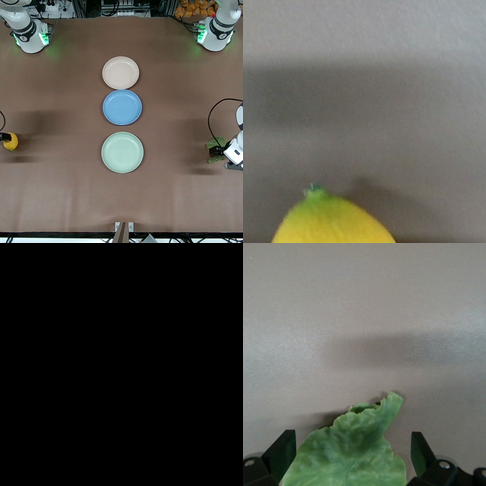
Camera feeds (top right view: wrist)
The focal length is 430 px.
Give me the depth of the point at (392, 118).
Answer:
20.6 cm.
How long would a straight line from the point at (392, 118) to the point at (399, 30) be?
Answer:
4.1 cm.
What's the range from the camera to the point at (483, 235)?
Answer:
21.0 cm.
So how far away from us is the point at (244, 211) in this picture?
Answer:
22.1 cm.
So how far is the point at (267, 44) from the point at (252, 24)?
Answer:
1.1 cm.
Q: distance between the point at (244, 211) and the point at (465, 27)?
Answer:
14.3 cm.
